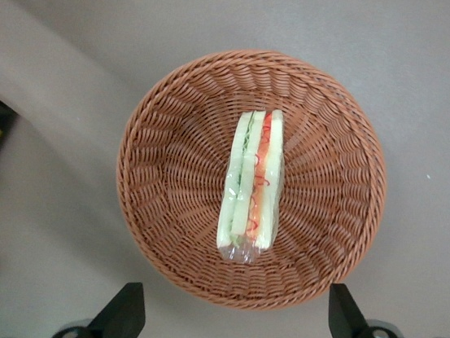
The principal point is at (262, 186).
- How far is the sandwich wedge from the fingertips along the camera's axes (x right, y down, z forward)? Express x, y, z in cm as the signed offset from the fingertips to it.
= (0.4, -5.5, 13.0)
